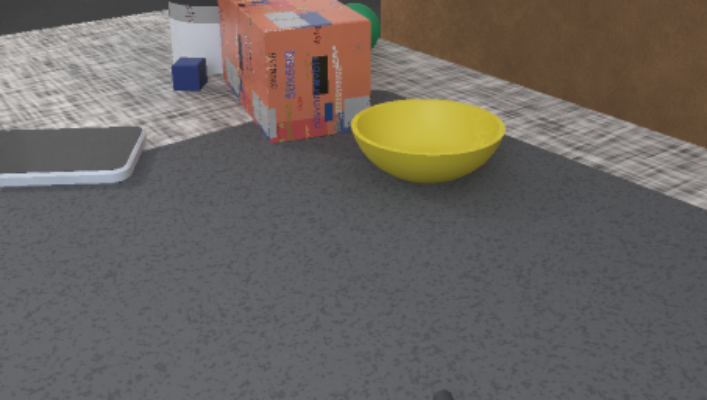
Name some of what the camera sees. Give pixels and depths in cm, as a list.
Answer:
- phone (22,157): 42.8 cm
- block (189,74): 54.7 cm
- box (294,58): 44.5 cm
- bowl (428,135): 45.2 cm

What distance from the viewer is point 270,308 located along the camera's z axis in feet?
1.03

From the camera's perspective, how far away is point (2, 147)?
1.443 ft

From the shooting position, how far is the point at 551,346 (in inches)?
11.54

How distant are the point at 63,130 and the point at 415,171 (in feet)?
0.73

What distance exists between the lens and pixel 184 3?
1.869ft

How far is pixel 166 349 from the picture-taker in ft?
0.95

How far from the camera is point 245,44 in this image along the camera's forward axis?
0.48 m

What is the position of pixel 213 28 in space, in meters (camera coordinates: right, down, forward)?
(-0.107, -0.130, 0.574)

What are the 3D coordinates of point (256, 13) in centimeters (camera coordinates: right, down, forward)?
(-6.0, -11.5, 46.9)

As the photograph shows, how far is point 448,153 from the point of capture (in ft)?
1.26

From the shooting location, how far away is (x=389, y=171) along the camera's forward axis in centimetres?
40.4
